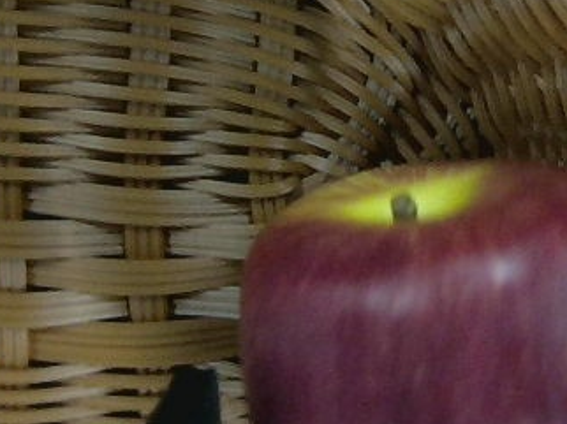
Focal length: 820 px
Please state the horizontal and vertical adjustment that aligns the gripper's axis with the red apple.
Left: 0.4 cm / up: 2.2 cm.
